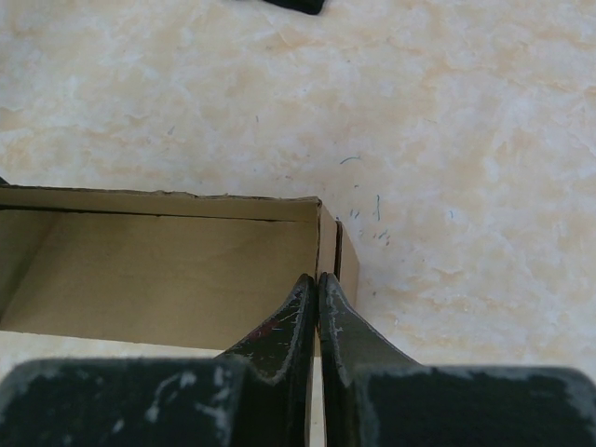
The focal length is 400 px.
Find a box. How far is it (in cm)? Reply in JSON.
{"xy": [124, 265], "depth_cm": 19.2}
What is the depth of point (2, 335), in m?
0.382
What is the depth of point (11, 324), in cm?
19.3
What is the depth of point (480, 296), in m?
0.348
